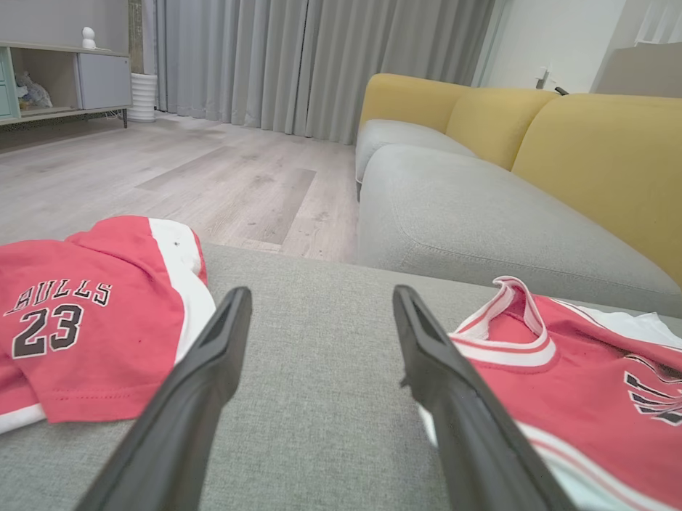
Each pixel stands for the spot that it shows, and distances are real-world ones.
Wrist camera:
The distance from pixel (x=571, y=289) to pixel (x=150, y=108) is 3.2 m.
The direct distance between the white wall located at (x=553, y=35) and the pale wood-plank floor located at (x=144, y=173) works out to 2.3 m.
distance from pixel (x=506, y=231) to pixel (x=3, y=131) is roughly 2.7 m
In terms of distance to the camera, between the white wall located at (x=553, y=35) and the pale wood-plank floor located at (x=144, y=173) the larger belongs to the white wall.
